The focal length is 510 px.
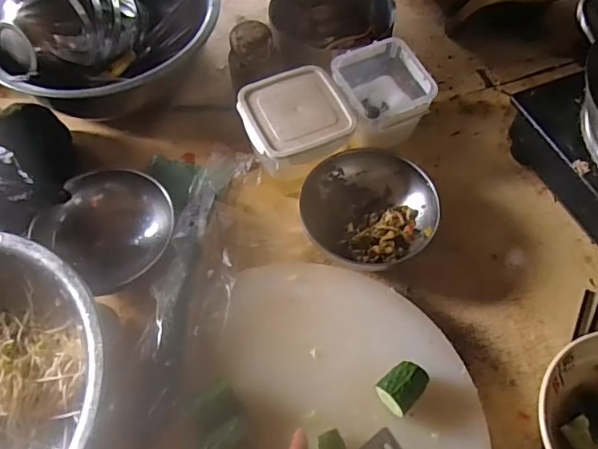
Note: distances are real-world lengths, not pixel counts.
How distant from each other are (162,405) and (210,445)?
2.39 inches

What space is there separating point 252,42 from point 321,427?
0.53m

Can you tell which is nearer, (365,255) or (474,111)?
(365,255)

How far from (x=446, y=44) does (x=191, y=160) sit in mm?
498

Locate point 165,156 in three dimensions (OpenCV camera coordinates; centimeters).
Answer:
(-20.0, -10.1, 75.7)

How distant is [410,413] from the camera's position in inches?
20.69

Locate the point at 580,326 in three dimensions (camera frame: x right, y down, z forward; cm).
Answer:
(34.5, 12.5, 62.0)

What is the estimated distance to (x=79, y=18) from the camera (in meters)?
0.73

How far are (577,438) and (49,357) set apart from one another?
1.896ft

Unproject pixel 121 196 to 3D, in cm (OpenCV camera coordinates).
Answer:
(-23.3, -3.6, 66.5)

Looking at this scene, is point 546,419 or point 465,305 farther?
point 465,305

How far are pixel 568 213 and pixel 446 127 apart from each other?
221 millimetres

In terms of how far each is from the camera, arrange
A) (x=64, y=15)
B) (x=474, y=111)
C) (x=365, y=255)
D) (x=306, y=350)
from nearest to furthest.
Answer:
1. (x=306, y=350)
2. (x=365, y=255)
3. (x=64, y=15)
4. (x=474, y=111)

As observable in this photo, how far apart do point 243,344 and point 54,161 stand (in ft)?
1.26

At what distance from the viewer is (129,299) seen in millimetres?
649

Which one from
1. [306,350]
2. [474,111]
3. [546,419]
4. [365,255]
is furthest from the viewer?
[474,111]

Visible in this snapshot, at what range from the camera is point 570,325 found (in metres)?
0.62

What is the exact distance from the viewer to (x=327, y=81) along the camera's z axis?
68.2cm

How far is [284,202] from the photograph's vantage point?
2.349ft

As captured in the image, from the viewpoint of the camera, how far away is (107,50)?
77.6cm

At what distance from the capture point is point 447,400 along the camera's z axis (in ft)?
1.75

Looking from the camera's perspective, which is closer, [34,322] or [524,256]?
[34,322]

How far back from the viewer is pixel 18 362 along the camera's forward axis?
0.57 meters
